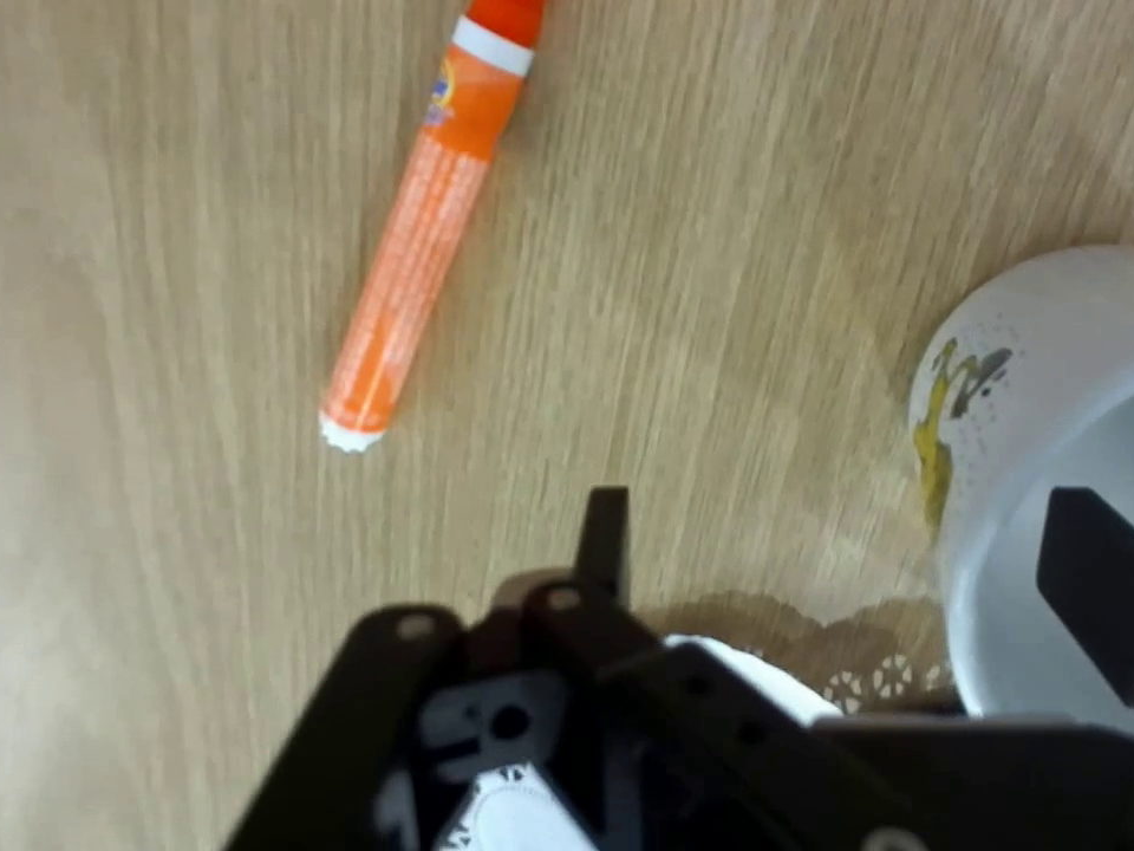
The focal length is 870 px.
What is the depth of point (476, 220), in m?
0.197
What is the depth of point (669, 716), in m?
0.088
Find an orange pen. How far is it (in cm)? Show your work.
Pixel: (490, 51)
Edges: (394, 207), (460, 231)
Span in pixels = sqrt((460 - 394)**2 + (231 - 207)**2) = 70 px
True span ~ 1.4 cm
Depth = focal length * true span / span in pixels = 870 * 1.4 / 70 = 17.4 cm
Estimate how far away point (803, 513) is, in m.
0.223
